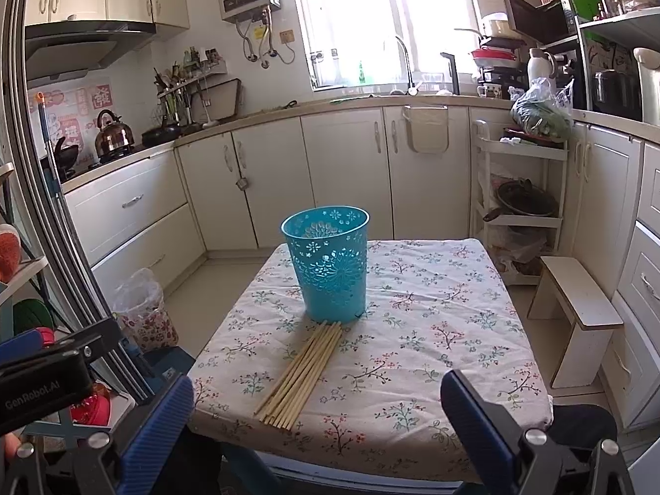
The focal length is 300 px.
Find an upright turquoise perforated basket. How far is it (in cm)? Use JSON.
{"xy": [329, 263], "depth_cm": 41.3}
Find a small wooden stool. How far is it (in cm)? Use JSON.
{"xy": [575, 316], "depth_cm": 60.0}
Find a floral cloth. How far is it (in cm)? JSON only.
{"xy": [432, 336], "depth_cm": 42.1}
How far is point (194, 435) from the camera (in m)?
0.383
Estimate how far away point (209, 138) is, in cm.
135.4
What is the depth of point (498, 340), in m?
0.378
